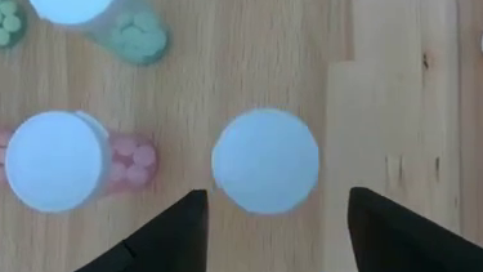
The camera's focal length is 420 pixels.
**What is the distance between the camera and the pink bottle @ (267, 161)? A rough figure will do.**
10 centimeters

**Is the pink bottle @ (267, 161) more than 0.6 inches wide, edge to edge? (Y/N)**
Y

